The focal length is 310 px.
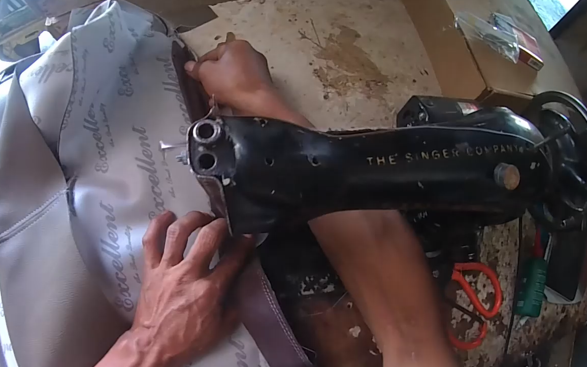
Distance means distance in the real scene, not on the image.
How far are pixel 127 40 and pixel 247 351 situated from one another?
36.4cm

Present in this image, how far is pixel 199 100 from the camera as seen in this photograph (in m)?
0.333

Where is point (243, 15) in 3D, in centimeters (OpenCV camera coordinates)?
(-5.8, -25.1, 41.1)

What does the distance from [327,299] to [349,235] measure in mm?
100

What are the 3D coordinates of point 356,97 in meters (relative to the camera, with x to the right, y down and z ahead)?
(0.083, -0.109, 0.383)

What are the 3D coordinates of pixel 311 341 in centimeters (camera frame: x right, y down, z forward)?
(2.6, 16.4, 30.2)

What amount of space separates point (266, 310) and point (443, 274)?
0.723 ft

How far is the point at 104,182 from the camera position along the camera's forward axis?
0.942 ft

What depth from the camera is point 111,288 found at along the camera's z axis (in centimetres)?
25.3

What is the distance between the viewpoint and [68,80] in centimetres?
23.2

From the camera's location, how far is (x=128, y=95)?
0.323 meters

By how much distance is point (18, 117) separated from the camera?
0.783ft

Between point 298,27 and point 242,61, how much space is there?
0.159 metres

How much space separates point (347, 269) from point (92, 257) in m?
0.241

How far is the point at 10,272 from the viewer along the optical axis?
22.5 centimetres

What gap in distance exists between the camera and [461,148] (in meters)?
0.178

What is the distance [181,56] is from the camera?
13.46 inches
